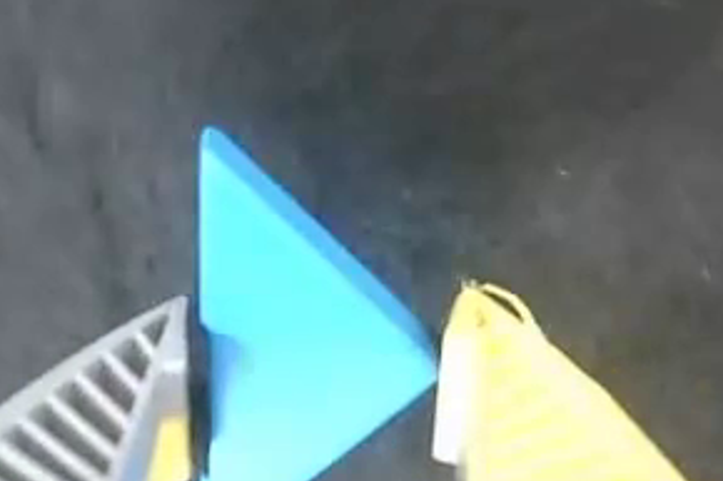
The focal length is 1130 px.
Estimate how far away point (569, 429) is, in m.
0.107
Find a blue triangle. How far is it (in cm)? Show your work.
Location: (317, 350)
Edge pixels: (210, 342), (430, 342)
Apparent size = 430 - 210 = 220 px
Actual size ≈ 2.4 cm
Distance from the camera = focal length * actual size / apparent size = 1130 * 2.4 / 220 = 12.3 cm
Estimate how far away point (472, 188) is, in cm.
14.1
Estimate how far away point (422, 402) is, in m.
0.150
